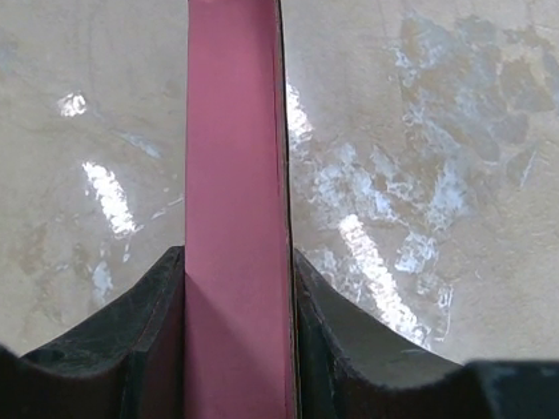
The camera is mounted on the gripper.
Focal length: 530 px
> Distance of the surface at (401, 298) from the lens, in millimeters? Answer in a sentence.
The surface at (401, 298) appears at a camera distance of 247 mm.
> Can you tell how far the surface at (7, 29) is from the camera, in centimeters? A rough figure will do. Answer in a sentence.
The surface at (7, 29) has a depth from the camera of 27 cm.
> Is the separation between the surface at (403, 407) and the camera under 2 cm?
No.
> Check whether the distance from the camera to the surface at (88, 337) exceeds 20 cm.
No.
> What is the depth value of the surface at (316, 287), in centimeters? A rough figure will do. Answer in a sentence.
In this image, the depth of the surface at (316, 287) is roughly 11 cm.
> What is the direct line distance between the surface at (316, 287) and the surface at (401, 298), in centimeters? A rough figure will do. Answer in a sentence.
A string stretched from the surface at (316, 287) to the surface at (401, 298) would measure 15 cm.
